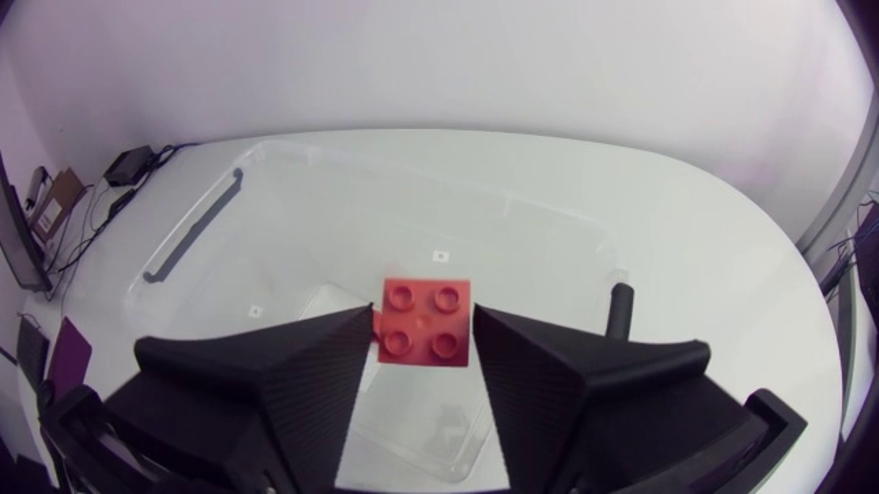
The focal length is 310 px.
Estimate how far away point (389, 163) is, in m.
0.480
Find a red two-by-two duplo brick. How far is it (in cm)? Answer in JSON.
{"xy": [426, 303], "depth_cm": 12.2}
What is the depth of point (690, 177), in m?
0.414
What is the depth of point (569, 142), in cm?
48.8
